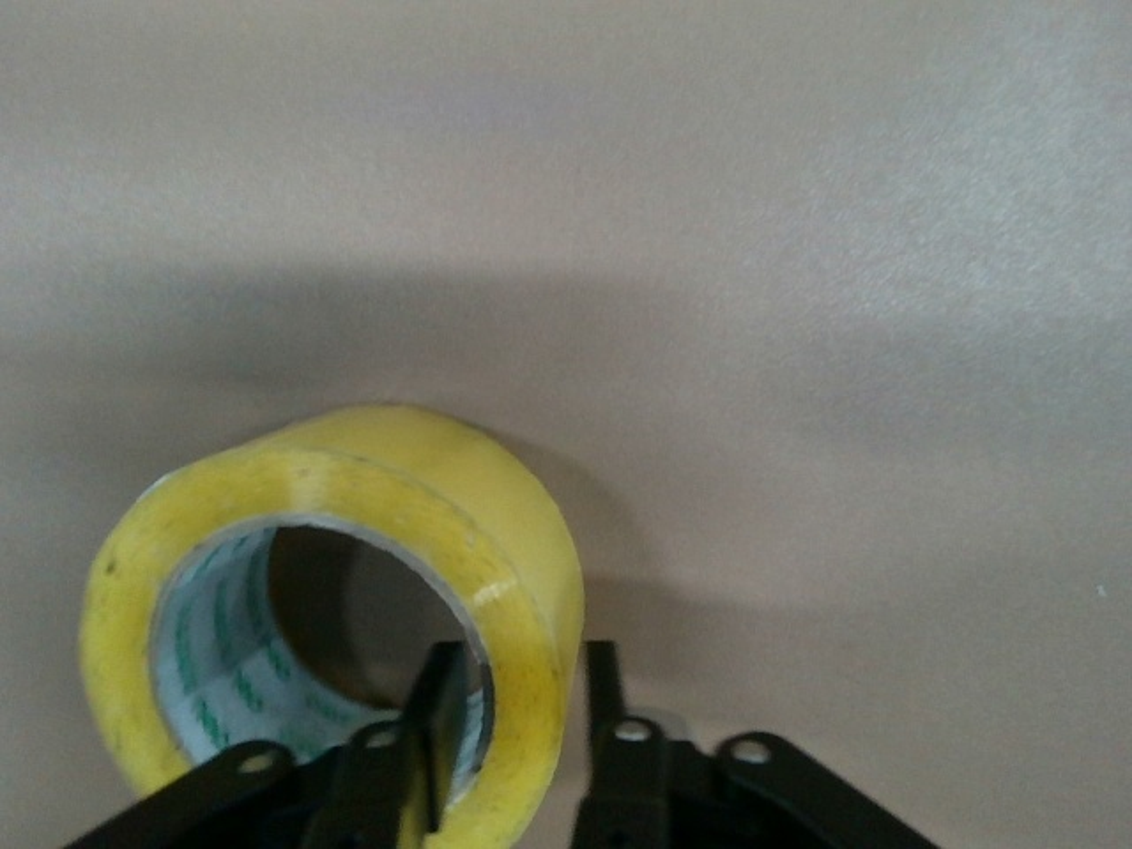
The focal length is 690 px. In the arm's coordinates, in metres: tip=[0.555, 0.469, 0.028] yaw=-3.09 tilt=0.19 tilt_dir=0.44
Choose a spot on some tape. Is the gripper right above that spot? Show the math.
Tape: at (354, 515)
Spot straight below the gripper: (525, 676)
Offset right in the image: about -0.027 m
Offset up in the image: about 0.048 m
Image right, in the arm's axes = (cos(yaw), sin(yaw)) = (cos(-3.09), sin(-3.09)) = (-0.999, -0.052)
Image up, in the arm's axes = (-sin(yaw), cos(yaw)) = (0.052, -0.999)
Move = offset right * image right + offset up * image up = -0.027 * (-0.999, -0.052) + 0.048 * (0.052, -0.999) = (0.029, -0.047) m
New position = tip + move = (0.555, 0.469) + (0.029, -0.047) = (0.584, 0.422) m
Length of the move = sqrt(0.029^2 + (-0.047)^2) = 0.055 m
Lined up (within 0.02 m)? 0.055 >= 0.02, so no
